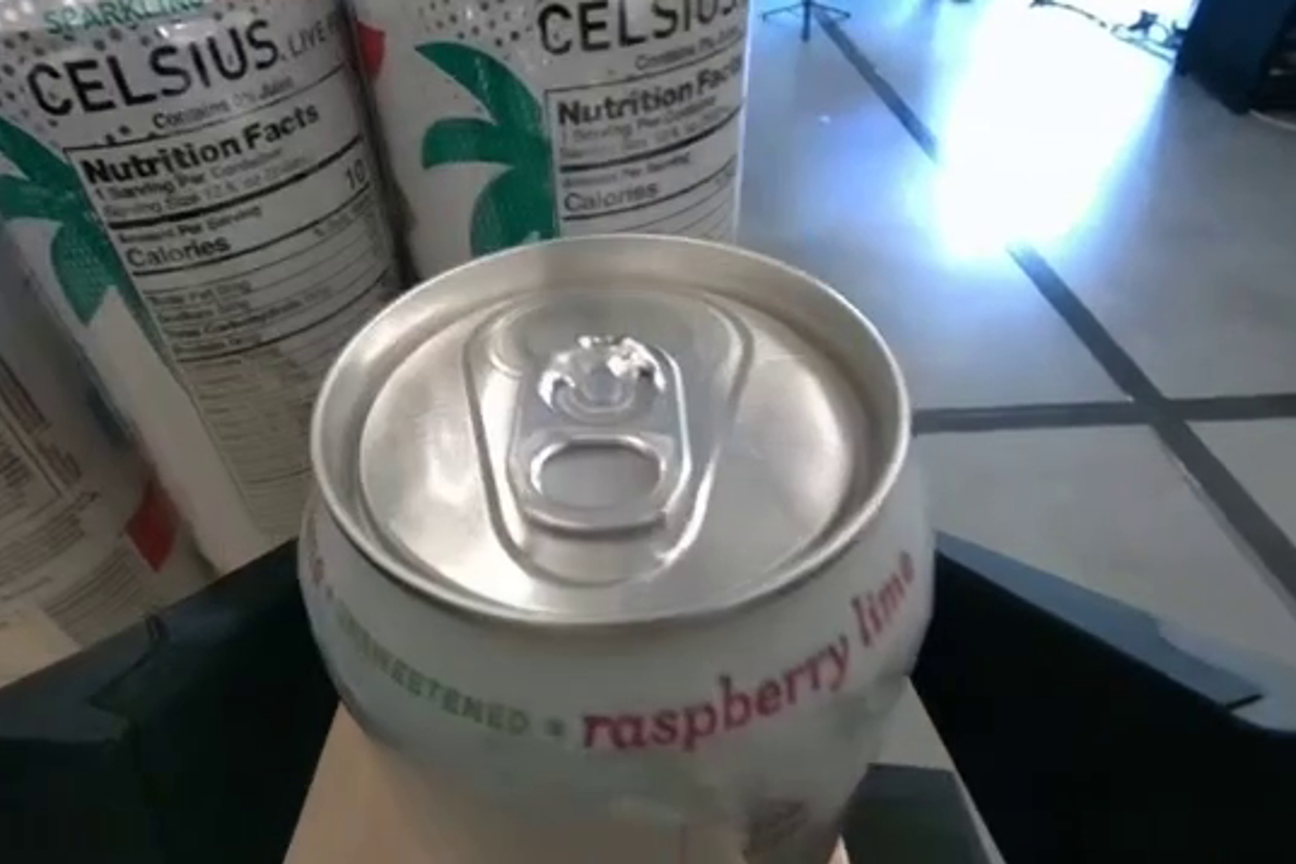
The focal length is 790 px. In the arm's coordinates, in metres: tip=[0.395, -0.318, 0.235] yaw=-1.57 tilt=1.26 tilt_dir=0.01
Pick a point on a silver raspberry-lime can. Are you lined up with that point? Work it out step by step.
Silver raspberry-lime can: pixel (606, 459)
Spot straight below the gripper: (640, 566)
Offset right in the picture ≈ -0.006 m
Offset up in the picture ≈ -0.018 m, after correcting for the viewing angle (in raw pixels, the point is above the landing spot)
Picture right, in the arm's axes = (cos(yaw), sin(yaw)) = (cos(-1.57), sin(-1.57)) = (0.001, -1.000)
Picture up, in the arm's axes = (-sin(yaw), cos(yaw)) = (1.000, 0.001)
Move = offset right × picture right + offset up × picture up = -0.006 × (0.001, -1.000) + (-0.018) × (1.000, 0.001) = (-0.018, 0.006) m
Goal = tip + move = (0.395, -0.318) + (-0.018, 0.006) = (0.377, -0.312) m
Distance to move = √((-0.018)² + 0.006²) = 0.019 m
Lined up (within 0.02 m)? 0.019 < 0.02, so yes
